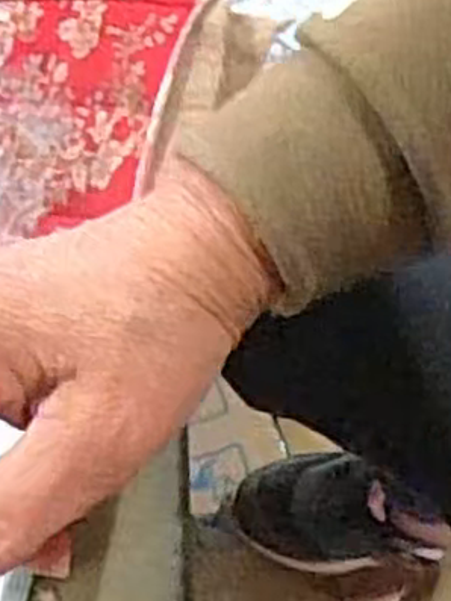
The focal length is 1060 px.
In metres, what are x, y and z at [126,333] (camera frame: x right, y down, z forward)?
(-0.023, 0.008, 0.247)

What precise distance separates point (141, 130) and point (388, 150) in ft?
0.569

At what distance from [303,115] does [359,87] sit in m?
0.016

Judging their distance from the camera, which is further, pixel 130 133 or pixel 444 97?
pixel 130 133

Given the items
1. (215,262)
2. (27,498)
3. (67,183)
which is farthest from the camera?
(67,183)

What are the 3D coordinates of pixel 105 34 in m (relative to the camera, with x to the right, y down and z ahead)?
(-0.051, -0.112, 0.443)

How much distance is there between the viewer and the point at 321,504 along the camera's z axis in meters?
0.851

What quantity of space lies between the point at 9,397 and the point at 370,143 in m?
0.109

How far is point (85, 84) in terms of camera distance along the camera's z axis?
43.8cm

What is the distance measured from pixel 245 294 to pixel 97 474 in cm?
6.1

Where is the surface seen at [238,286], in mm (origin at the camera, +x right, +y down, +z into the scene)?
(3, -4, 270)

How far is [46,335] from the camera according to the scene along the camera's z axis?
9.49 inches

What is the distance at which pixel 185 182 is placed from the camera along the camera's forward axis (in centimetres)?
27.8

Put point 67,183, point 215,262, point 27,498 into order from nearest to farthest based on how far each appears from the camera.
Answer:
point 27,498, point 215,262, point 67,183

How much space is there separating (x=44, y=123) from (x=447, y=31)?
0.695ft

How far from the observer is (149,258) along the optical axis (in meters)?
0.260

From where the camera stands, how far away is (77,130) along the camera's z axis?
0.431m

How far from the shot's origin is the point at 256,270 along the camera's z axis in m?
0.270

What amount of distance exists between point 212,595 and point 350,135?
676 mm

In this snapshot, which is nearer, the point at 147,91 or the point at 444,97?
the point at 444,97

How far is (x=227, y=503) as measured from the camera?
2.928ft

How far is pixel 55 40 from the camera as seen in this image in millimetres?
448

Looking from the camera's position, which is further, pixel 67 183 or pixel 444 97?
pixel 67 183
